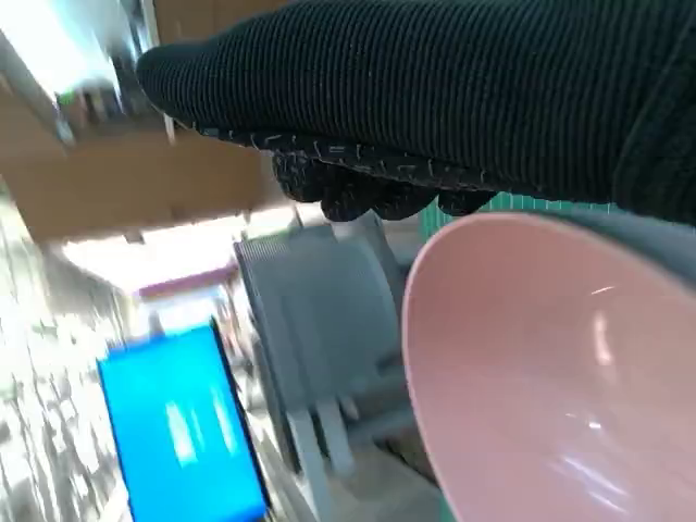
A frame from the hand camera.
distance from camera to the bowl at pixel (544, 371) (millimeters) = 172
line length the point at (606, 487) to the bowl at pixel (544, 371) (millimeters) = 44
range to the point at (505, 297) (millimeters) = 162
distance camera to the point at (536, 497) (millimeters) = 170
